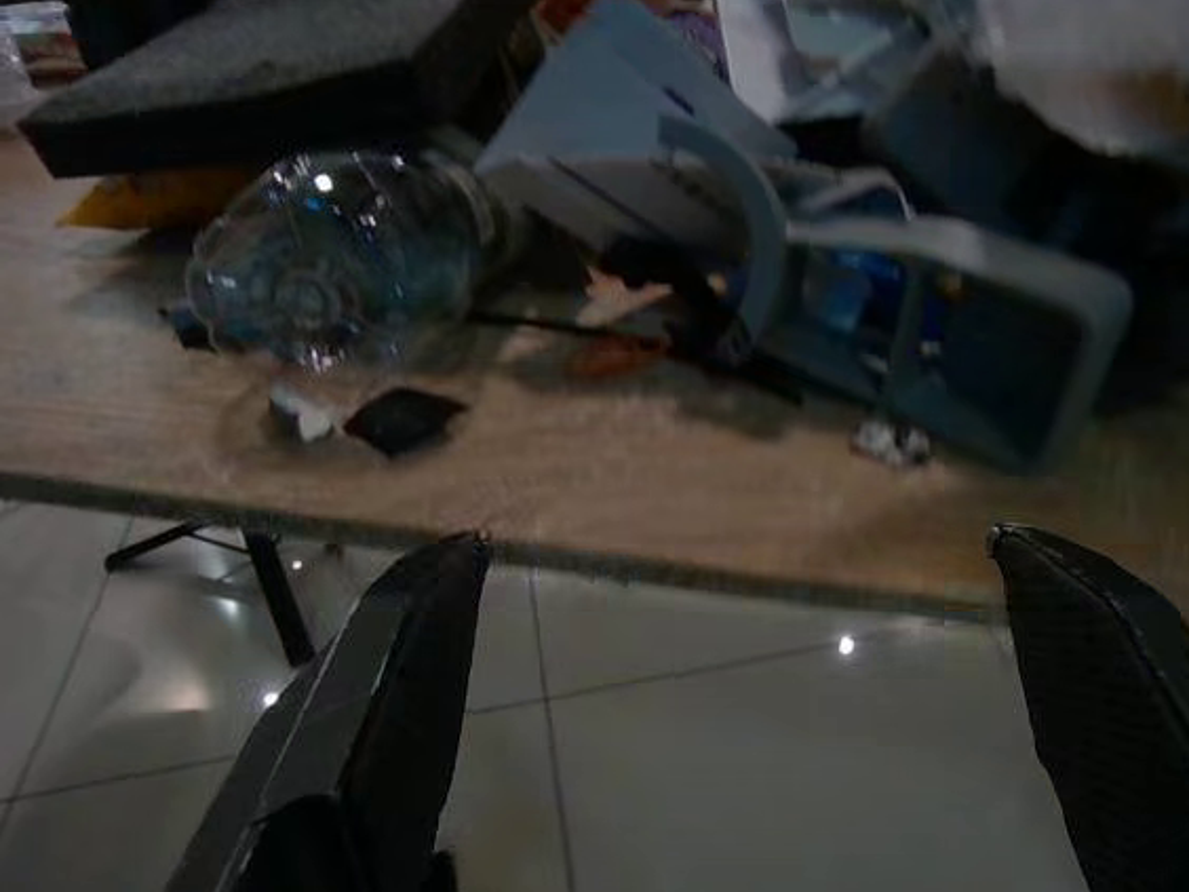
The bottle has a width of 2.1 inches.
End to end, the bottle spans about 3.4 inches.
